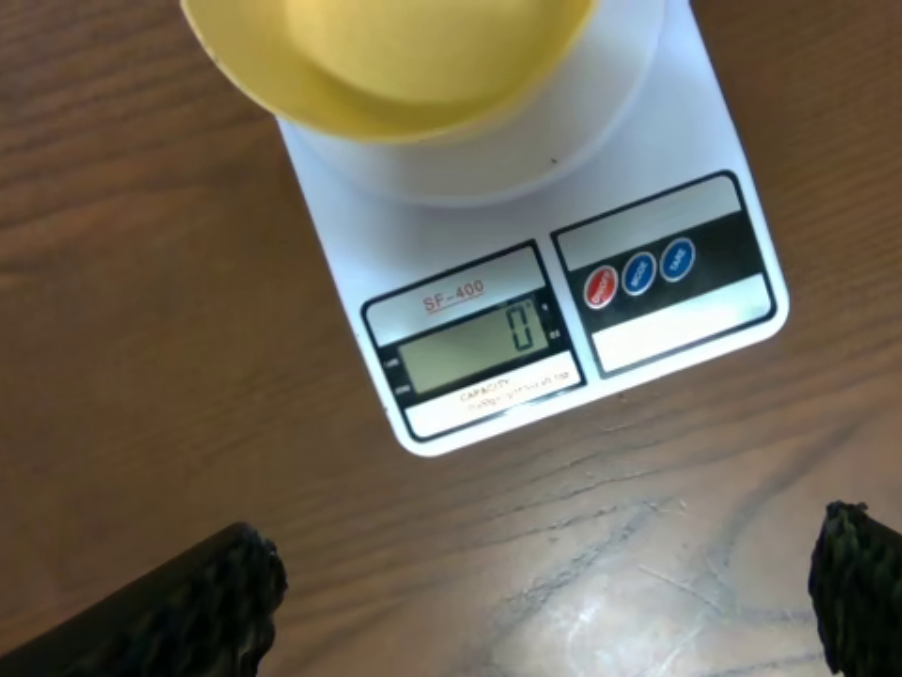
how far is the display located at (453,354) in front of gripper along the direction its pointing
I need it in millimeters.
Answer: 126 mm
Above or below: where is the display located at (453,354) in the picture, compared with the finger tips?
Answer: Above
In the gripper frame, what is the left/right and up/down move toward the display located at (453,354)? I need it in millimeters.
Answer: 32 mm left, 30 mm down
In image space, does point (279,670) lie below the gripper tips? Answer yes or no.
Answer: Yes
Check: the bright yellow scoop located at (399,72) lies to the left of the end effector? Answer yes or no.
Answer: Yes
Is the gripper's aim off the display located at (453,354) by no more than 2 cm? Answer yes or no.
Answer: No
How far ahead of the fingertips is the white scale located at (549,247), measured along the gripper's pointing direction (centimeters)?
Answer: 13.8 cm
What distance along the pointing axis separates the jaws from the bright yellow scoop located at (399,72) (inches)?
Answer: 5.8 in
